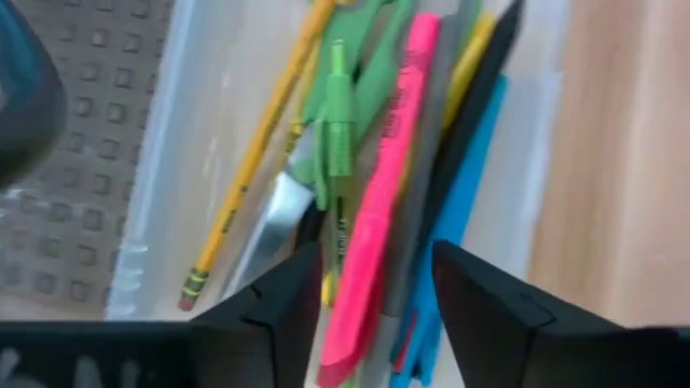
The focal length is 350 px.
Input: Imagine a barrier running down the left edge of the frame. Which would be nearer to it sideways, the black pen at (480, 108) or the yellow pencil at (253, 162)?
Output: the yellow pencil
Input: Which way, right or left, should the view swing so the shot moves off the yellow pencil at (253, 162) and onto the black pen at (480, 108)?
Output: right
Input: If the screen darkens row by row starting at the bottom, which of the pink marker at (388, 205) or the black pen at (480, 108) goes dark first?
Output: the pink marker
